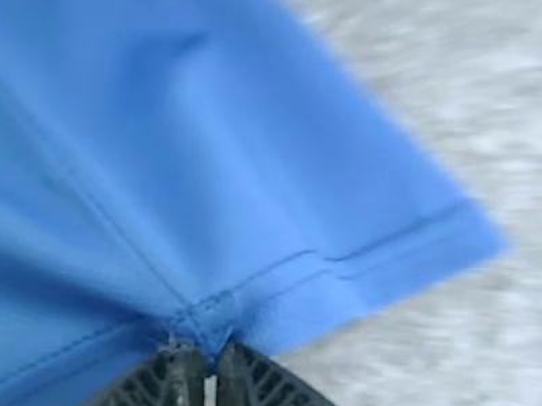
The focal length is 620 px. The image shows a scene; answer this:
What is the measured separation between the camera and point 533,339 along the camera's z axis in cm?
17.1

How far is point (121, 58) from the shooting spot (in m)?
0.14

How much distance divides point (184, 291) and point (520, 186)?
10.0cm

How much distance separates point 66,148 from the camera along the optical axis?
0.14m

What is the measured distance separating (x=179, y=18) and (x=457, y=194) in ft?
0.26

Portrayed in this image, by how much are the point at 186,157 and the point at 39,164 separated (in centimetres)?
3.2

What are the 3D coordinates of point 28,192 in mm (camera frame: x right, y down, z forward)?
(-53, -2, 137)

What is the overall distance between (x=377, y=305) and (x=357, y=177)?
3.1 cm

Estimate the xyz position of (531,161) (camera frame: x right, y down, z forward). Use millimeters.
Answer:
(73, -11, 175)

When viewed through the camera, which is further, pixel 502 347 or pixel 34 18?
pixel 502 347

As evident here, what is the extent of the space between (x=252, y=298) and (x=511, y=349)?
0.08m

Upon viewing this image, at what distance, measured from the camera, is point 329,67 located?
0.493ft

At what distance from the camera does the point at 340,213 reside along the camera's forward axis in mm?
146

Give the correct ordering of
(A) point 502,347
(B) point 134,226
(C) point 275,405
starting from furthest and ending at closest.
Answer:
(A) point 502,347 > (B) point 134,226 > (C) point 275,405

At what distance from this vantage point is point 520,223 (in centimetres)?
17.3

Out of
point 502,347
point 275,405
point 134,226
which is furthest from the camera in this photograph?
point 502,347

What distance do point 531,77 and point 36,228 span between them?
13.7 cm

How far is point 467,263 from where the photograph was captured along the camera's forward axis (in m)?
0.17

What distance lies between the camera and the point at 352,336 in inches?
6.82

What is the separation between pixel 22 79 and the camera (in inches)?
5.50

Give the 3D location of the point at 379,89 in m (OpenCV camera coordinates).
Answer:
(0.031, -0.032, 0.179)

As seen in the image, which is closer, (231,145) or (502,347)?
(231,145)

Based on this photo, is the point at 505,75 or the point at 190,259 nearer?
the point at 190,259
